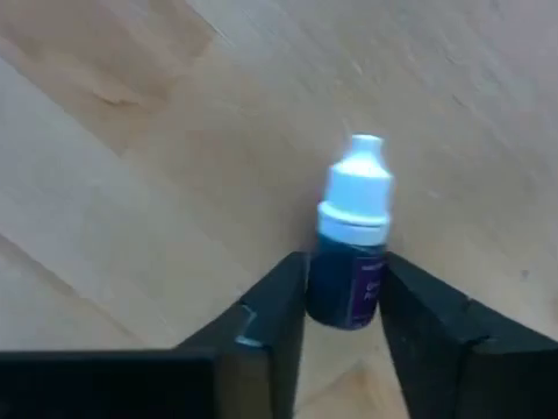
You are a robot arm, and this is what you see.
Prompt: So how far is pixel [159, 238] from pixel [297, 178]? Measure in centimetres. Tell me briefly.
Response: Measured point to point, pixel [159, 238] and pixel [297, 178] are 4.4 centimetres apart.

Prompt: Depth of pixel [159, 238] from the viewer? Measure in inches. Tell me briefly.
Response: Pixel [159, 238] has a depth from the camera of 4.5 inches.

